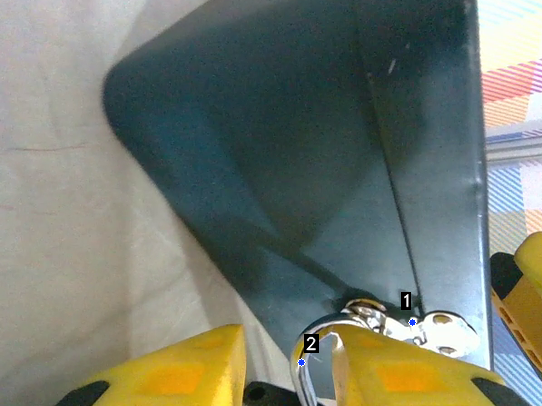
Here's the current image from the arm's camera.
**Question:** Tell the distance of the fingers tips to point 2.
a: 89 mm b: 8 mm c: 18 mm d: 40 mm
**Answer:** c

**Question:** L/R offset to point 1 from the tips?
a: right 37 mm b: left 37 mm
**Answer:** a

